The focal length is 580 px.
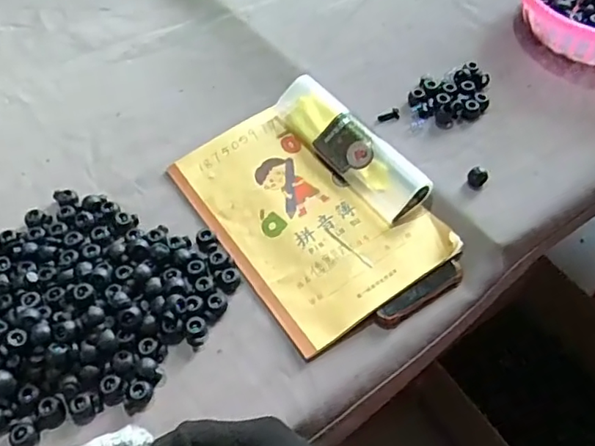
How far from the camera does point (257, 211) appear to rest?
1.504 ft

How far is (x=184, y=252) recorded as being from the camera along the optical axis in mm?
434

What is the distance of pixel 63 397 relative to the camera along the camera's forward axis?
1.229 feet

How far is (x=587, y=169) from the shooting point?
1.473 feet

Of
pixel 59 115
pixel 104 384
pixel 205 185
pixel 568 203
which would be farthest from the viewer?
pixel 59 115

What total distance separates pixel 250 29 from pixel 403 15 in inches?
6.13

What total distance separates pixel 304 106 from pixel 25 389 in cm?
29.7

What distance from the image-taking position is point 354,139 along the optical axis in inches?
18.10

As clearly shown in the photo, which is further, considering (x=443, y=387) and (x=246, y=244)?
(x=443, y=387)

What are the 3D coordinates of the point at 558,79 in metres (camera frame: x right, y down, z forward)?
(0.243, -0.133, 0.522)

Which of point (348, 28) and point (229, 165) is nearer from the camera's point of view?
point (229, 165)

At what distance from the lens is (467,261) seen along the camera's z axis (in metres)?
0.421

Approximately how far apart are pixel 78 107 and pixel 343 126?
0.846 ft

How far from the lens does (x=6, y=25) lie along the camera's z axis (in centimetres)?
62.4

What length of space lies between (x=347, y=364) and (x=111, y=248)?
0.197m

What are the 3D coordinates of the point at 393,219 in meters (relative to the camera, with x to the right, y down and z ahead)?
(0.074, -0.003, 0.439)

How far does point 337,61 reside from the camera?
0.546 meters

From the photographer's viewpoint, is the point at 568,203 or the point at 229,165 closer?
the point at 568,203

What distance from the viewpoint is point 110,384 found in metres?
0.379

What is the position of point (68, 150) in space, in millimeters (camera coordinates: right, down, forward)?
(-202, -65, 517)

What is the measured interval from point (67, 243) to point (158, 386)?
136 millimetres

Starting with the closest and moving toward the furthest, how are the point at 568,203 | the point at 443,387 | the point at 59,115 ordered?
the point at 568,203 → the point at 59,115 → the point at 443,387

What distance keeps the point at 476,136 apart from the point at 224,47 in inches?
10.42
